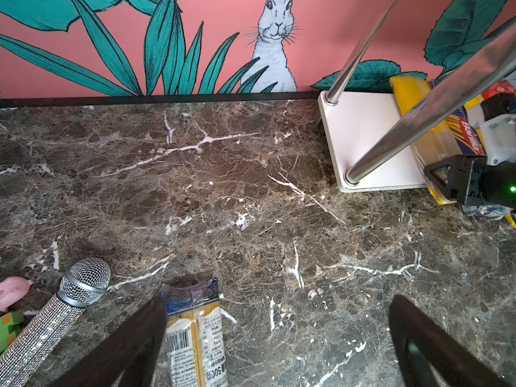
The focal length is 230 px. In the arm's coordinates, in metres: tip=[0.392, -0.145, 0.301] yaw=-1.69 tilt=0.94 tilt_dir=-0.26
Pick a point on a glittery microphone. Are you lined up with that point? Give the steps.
Glittery microphone: at (85, 280)
Going straight down, the gripper lands at: (238, 302)
Gap right in the image ≈ -0.188 m
Gap up in the image ≈ 0.024 m
Image right, in the arm's axes = (cos(yaw), sin(yaw)) = (cos(-1.69), sin(-1.69)) = (-0.119, -0.993)
Image up, in the arm's axes = (-sin(yaw), cos(yaw)) = (0.993, -0.119)
Move = gap right × image right + gap up × image up = -0.188 × (-0.119, -0.993) + 0.024 × (0.993, -0.119) = (0.046, 0.184) m
New position = tip + move = (0.392, -0.145) + (0.046, 0.184) = (0.438, 0.039) m
Length of the move = √(0.046² + 0.184²) = 0.190 m
Lined up (within 0.02 m)? 0.190 ≥ 0.02, so no
